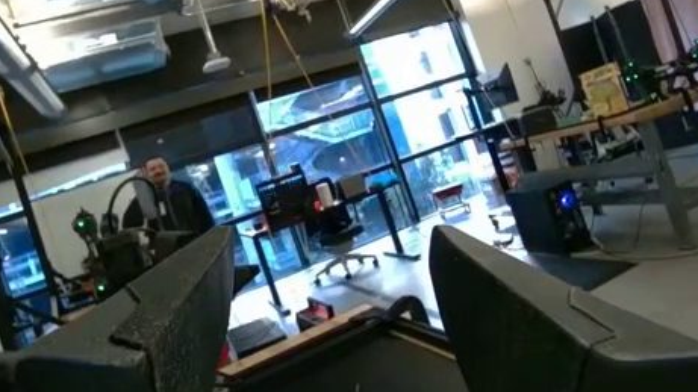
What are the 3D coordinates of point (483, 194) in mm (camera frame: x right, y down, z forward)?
(1331, -23, 5096)

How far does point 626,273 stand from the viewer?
2.83 m

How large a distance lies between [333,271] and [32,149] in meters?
3.01

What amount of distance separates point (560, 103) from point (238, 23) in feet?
10.30

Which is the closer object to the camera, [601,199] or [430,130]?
[601,199]

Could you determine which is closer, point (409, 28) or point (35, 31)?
point (35, 31)

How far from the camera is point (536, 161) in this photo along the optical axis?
3966 millimetres

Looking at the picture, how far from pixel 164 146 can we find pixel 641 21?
416.9 centimetres

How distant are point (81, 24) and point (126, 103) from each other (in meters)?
0.96

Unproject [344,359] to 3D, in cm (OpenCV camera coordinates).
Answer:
(-0.8, 23.4, 72.5)

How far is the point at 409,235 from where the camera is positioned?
4.90m

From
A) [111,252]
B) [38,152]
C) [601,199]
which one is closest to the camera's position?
[111,252]

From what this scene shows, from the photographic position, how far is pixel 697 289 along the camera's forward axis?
96.22 inches

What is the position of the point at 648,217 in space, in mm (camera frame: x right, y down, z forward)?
(2058, 140, 3619)

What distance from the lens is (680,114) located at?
3.02 meters

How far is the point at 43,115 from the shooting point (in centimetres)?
428.9

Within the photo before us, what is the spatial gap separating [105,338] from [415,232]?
4889 millimetres

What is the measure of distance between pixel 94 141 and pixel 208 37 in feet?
4.96

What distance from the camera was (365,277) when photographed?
4.01m

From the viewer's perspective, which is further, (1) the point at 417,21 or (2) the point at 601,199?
(1) the point at 417,21

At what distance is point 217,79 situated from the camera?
15.730ft

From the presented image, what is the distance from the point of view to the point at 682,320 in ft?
7.28

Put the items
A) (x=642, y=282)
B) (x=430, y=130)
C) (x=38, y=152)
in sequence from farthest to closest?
(x=430, y=130) > (x=38, y=152) > (x=642, y=282)
